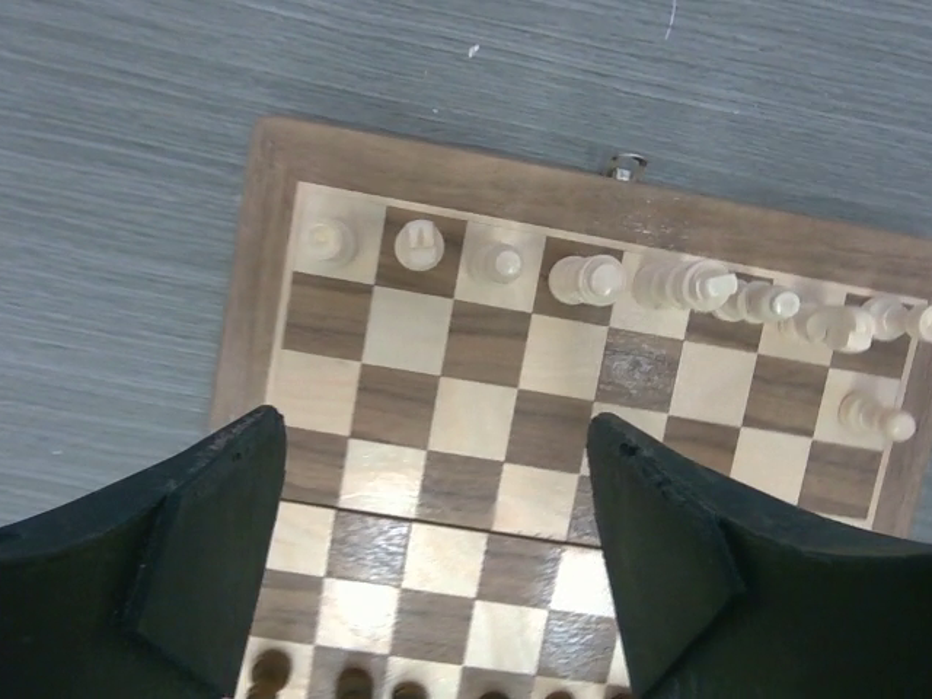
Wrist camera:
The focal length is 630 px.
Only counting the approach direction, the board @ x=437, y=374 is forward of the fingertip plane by 2.7 in.
